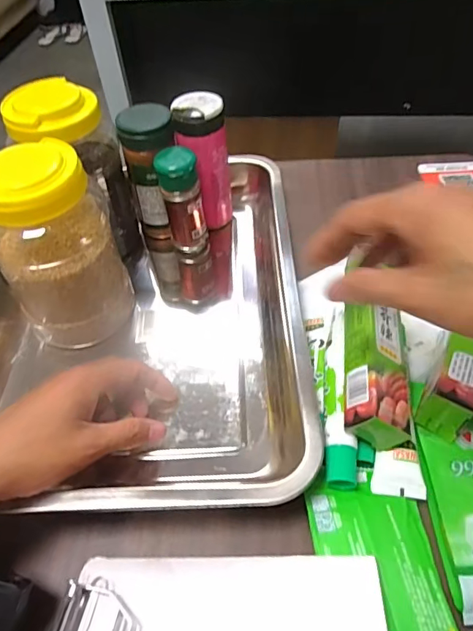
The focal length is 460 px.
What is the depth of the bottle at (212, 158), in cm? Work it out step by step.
Opposite edges: (193, 91), (215, 230)
Real size ≈ 14.6 cm
Size in the image = √((215 - 193)² + (230 - 91)²) = 141 px
Depth = focal length × real size / size in the image = 460 × 14.6 / 141 = 47.6 cm
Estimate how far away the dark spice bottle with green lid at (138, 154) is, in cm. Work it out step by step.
Opposite edges: (140, 104), (158, 238)
Real size ≈ 14.1 cm
Size in the image = √((158 - 140)² + (238 - 104)²) = 135 px
Depth = focal length × real size / size in the image = 460 × 14.1 / 135 = 48.0 cm
